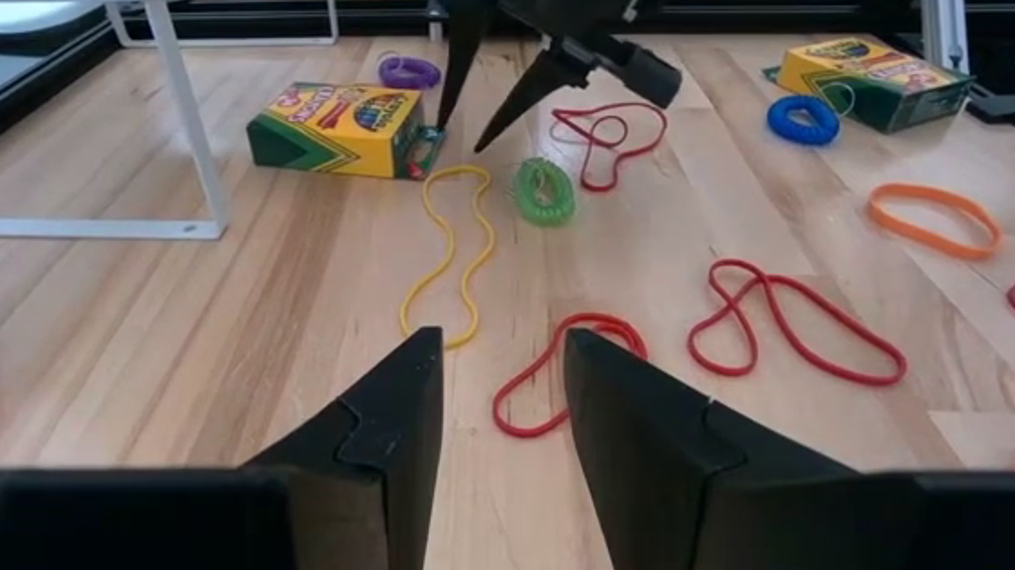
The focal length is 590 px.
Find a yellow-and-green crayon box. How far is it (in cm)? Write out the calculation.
Location: (333, 127)
Edges: (252, 119), (438, 137)
Size in the image = sqrt((438 - 252)**2 + (137 - 119)**2) = 187 px
Physical size ~ 12.0 cm
Depth = focal length * physical size / size in the image = 590 * 12.0 / 187 = 37.9 cm
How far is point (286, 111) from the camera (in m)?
0.379
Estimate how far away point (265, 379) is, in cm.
24.4
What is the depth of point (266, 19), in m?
0.568
